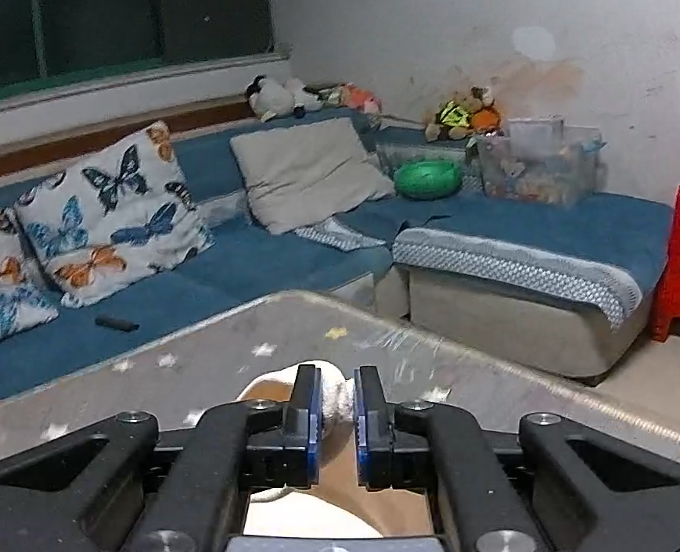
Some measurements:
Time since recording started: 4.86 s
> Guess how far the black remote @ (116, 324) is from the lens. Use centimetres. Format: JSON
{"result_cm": 148}
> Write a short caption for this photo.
A robot gripper reaches over a table in a living room with a corner sofa.
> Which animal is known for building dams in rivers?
The beaver
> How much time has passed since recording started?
4.86 s
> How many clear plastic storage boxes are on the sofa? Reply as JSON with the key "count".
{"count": 1}
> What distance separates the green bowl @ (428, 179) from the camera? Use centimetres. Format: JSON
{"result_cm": 218}
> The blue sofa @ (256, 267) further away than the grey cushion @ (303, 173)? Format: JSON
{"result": false}
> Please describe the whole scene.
A black gripper is in front of a grey table decorated with stars, with a pale, fluffy-looking item between or behind its jaws. Beyond the table is a blue corner sofa with cushions, a green rounded object and a clear plastic box on it. Soft toys sit along the back of the sofa, near a dark window and a marked white wall.
